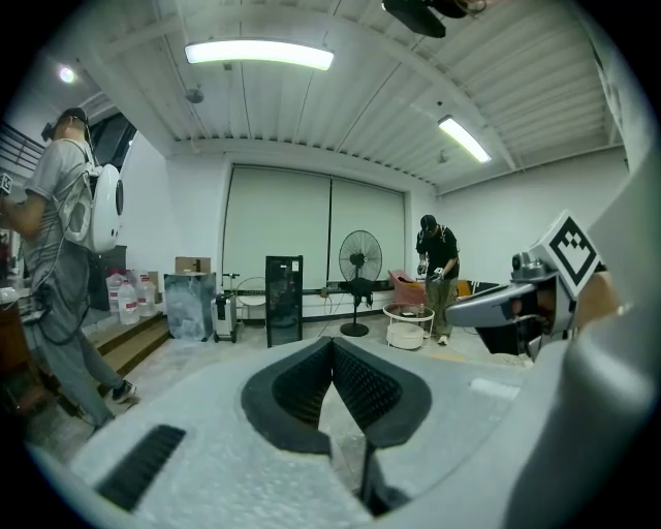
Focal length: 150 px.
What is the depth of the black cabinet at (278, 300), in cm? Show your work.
Actual span ≈ 38.9 cm
Endpoints: (265, 300), (301, 301)
Span in pixels = √((301 − 265)² + (301 − 300)²) = 36 px
Depth = focal length × actual span ÷ span in pixels = 150 × 38.9 ÷ 36 = 162.1 cm
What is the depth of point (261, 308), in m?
2.235
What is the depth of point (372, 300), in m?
2.898
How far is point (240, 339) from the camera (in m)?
1.704
